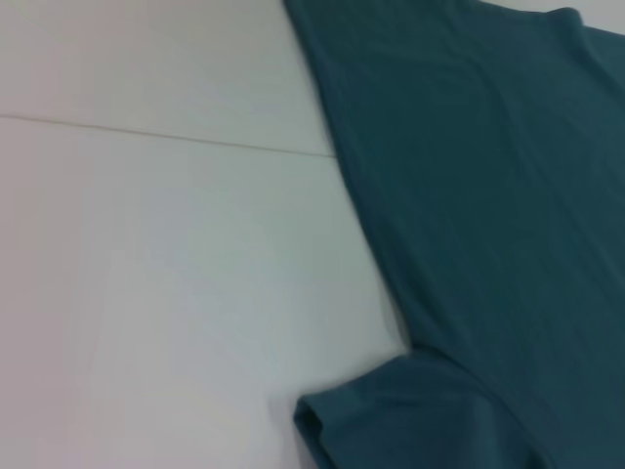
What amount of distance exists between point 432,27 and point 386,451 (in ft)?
1.438

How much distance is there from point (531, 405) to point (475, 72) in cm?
33.7

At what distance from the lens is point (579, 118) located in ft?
1.798

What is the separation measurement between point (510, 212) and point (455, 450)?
19.4 centimetres

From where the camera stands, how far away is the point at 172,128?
0.364 metres

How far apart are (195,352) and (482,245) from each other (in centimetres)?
20.3

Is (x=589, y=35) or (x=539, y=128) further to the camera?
(x=589, y=35)

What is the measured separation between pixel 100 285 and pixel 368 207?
0.559 ft

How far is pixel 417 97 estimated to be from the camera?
18.95 inches

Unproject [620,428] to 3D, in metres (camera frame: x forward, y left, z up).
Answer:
(0.314, -0.165, -0.100)

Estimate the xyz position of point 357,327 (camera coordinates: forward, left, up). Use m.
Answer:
(0.308, -0.027, -0.046)

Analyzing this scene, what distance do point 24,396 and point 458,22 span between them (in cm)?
53.3

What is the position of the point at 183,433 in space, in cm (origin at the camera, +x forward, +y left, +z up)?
(24.3, 5.0, -7.9)

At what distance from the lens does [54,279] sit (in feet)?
0.887

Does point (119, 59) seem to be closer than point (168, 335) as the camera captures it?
No

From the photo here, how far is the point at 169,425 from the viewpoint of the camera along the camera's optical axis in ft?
0.797

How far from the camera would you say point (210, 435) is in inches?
9.66

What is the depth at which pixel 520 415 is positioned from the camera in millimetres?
300

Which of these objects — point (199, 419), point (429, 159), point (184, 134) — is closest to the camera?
point (199, 419)

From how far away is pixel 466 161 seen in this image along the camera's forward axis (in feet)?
1.445

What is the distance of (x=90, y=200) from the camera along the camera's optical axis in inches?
12.09

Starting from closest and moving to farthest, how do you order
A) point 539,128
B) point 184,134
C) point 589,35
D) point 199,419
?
1. point 199,419
2. point 184,134
3. point 539,128
4. point 589,35

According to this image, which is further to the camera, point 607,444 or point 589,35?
point 589,35
